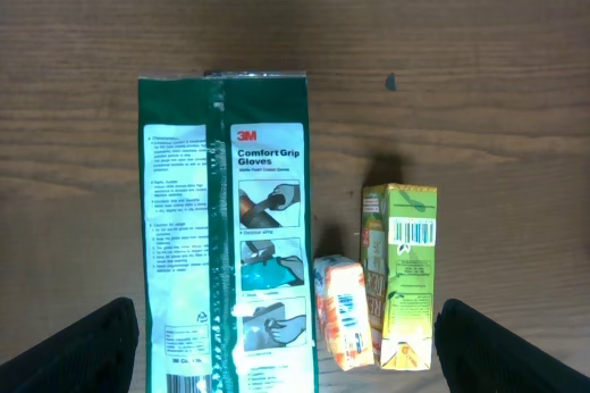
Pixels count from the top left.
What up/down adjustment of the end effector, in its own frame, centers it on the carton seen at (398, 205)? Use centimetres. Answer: Down 5.5 centimetres
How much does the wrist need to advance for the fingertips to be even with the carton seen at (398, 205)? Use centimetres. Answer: 16.2 centimetres
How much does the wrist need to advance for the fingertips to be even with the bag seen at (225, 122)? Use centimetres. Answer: 22.4 centimetres
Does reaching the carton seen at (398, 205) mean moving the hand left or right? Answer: Right
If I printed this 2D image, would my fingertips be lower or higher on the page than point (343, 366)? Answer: Higher
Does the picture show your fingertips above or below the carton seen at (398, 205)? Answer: Below
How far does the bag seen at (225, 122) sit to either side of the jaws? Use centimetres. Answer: Left 4.8 centimetres
